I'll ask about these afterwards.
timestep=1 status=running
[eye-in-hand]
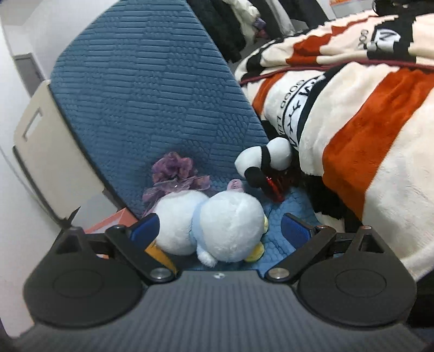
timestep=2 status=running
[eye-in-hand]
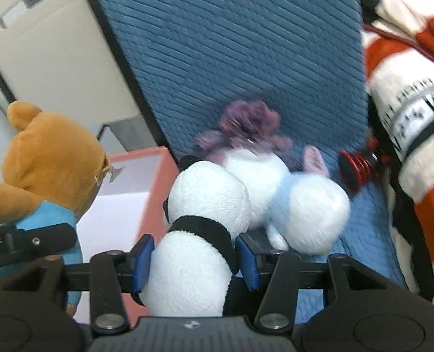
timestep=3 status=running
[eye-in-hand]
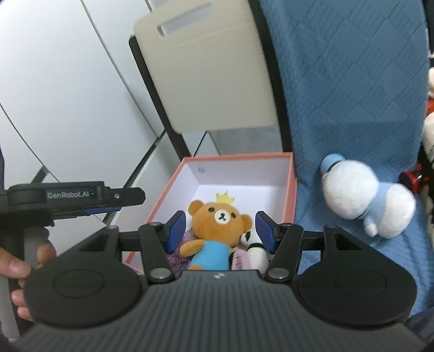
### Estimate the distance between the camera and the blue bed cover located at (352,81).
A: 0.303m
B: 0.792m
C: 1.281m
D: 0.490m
A

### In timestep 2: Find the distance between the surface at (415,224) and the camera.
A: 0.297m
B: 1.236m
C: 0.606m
A

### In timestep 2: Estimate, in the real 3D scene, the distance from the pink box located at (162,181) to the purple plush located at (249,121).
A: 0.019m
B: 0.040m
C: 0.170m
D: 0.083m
C

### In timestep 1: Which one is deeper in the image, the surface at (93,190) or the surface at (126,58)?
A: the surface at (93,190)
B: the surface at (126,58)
A

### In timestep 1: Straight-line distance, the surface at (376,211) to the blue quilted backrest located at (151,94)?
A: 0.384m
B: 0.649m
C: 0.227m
A

